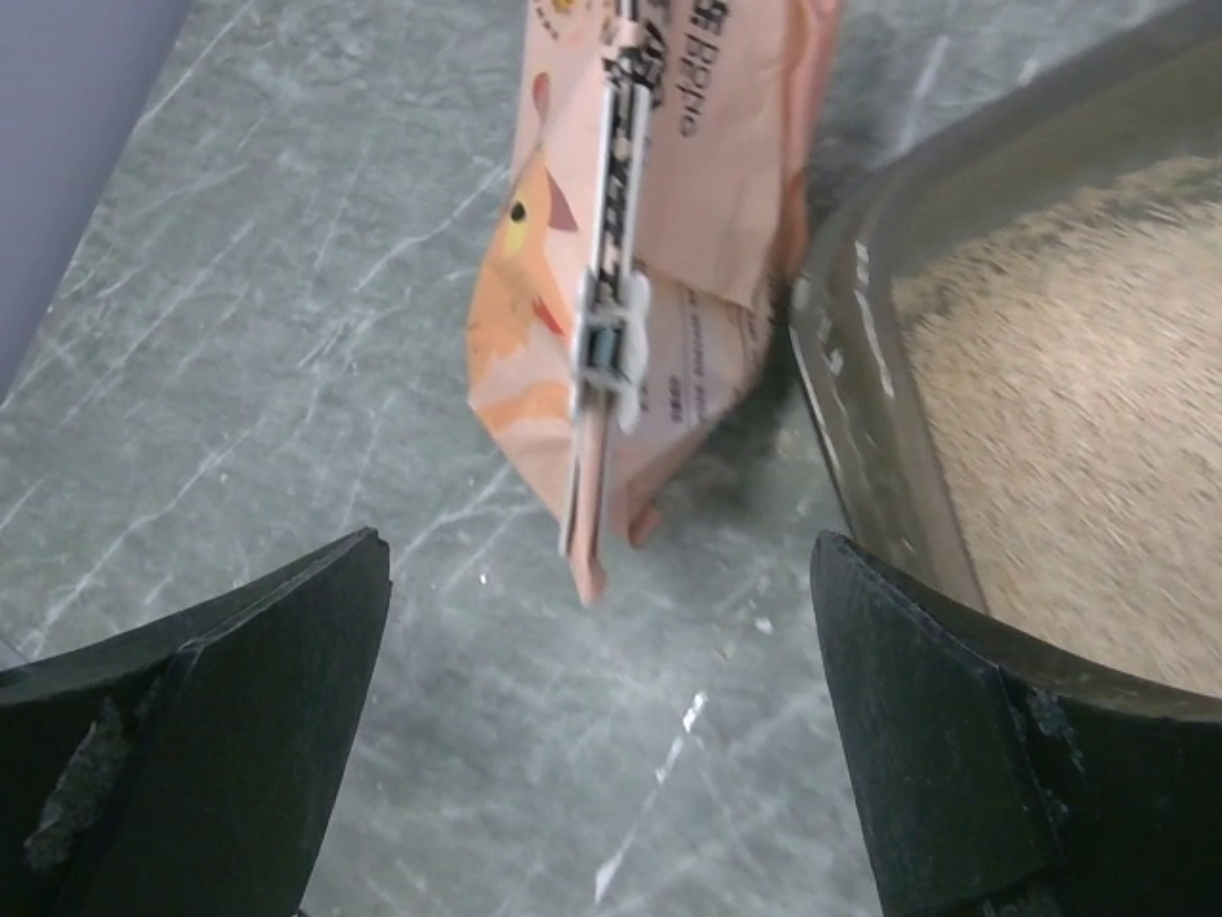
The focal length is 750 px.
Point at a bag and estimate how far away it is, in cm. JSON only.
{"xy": [575, 367], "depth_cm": 22.1}
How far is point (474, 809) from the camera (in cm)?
37.1
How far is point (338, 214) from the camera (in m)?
0.439
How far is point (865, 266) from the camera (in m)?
0.234
